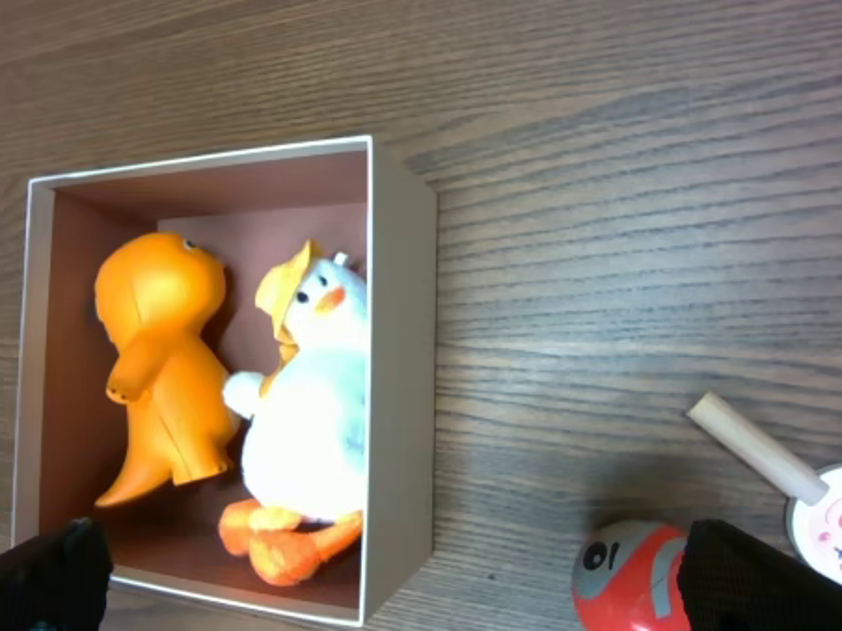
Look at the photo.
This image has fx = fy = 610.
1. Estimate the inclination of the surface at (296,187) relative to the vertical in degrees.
1°
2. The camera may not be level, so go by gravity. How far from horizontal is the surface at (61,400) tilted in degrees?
87°
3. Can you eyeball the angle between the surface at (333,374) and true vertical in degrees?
43°
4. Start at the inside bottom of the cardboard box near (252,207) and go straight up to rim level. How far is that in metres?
0.089 m
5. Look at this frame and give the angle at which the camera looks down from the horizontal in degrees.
71°
